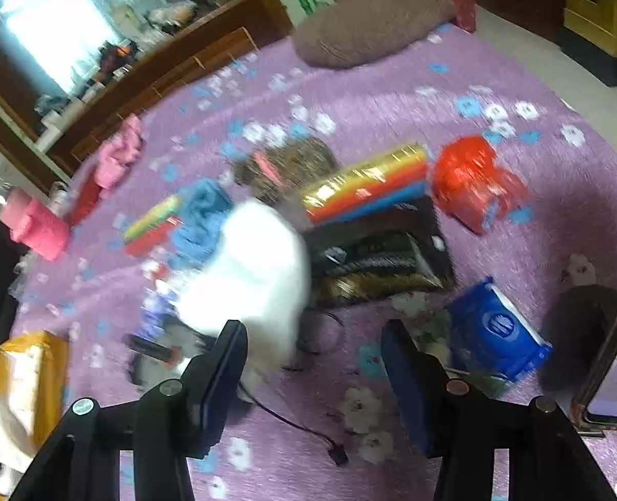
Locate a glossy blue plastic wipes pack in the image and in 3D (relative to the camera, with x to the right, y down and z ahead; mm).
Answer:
(496, 329), at (89, 38, 127)

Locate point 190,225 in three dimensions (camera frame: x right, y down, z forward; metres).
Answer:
(-0.075, -0.016, 0.190)

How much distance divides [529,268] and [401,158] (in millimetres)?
103

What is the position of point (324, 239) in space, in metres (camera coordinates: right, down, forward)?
(0.009, -0.007, 0.179)

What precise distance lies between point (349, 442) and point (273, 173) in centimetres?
18.9

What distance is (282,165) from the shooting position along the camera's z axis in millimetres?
231

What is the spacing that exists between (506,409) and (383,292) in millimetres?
115

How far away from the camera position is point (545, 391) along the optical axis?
117 mm

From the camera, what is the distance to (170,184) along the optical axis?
36.0 cm

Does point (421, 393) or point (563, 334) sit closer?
point (421, 393)

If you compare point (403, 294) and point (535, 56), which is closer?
point (403, 294)

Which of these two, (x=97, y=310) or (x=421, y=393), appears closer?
(x=421, y=393)

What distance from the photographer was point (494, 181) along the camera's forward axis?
16.1cm

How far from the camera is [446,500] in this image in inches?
1.58

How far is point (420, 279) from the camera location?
16.4cm

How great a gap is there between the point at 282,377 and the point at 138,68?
1158mm

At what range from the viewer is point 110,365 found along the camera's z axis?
24.5 cm

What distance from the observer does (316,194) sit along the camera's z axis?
18.3cm
